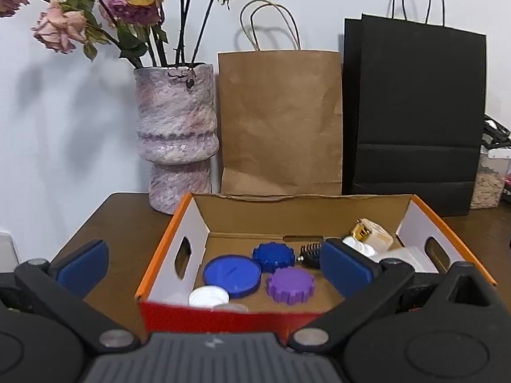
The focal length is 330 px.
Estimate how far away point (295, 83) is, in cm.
51.2
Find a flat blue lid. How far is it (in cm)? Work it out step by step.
Position in the image: (233, 275)
Opposite edges: (202, 276), (260, 276)
Size in pixels = 260 - 202 = 58 px
True size: about 6.7 cm
Depth = focal length * true size / size in pixels = 330 * 6.7 / 58 = 38.1 cm
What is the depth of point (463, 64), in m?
0.419
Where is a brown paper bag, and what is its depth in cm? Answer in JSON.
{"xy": [280, 120], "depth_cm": 52.7}
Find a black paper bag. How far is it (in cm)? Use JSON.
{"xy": [413, 112], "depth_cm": 45.5}
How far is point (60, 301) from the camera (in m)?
0.071
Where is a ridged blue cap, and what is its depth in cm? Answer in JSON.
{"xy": [274, 256], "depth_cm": 39.3}
